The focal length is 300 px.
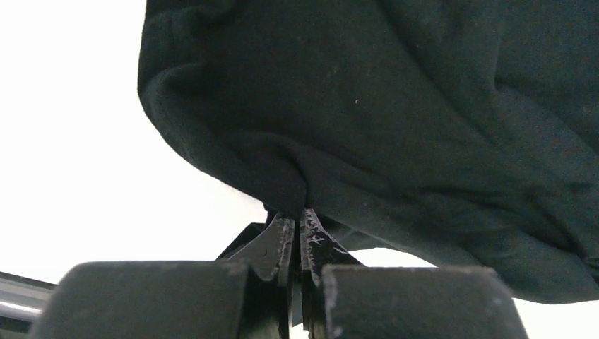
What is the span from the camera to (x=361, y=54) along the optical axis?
0.562 ft

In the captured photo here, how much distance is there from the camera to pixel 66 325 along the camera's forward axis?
30 mm

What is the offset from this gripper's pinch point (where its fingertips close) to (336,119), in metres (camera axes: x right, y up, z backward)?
(0.024, 0.049, -0.031)

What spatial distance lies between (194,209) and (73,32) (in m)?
0.133

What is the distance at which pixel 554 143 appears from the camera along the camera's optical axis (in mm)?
195

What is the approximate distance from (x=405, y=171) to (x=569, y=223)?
134 mm

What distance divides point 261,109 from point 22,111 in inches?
5.98

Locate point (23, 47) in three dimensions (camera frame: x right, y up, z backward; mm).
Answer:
(-164, 73, -179)

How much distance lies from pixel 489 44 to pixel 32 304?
0.342 metres

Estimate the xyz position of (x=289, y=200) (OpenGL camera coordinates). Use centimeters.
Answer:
(-0.5, -1.4, -14.7)

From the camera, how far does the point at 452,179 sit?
201 mm

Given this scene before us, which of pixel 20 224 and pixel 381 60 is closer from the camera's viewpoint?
pixel 381 60

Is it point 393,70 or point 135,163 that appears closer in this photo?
point 393,70

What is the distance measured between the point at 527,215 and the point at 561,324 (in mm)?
191

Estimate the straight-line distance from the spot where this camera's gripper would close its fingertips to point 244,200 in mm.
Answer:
85

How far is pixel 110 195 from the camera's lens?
212mm

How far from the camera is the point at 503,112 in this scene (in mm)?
183

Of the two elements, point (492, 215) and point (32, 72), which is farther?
point (492, 215)

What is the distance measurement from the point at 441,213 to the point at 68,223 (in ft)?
0.859

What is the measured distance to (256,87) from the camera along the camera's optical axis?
6.73 inches

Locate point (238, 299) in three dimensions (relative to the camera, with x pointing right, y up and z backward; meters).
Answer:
(-0.007, -0.014, -0.033)

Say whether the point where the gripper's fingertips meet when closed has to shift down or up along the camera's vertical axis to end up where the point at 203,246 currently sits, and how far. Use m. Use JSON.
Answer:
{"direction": "down", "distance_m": 0.038}

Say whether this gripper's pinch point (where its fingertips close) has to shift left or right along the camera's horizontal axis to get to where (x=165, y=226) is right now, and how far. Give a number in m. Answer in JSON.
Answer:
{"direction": "left", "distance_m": 0.097}

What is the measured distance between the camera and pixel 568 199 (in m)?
0.212

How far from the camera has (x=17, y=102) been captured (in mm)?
186
